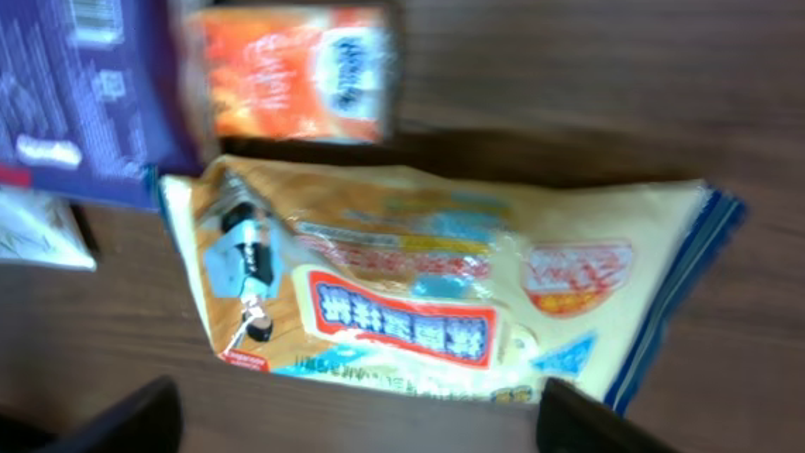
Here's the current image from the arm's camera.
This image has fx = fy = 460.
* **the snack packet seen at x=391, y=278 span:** 0.212 m
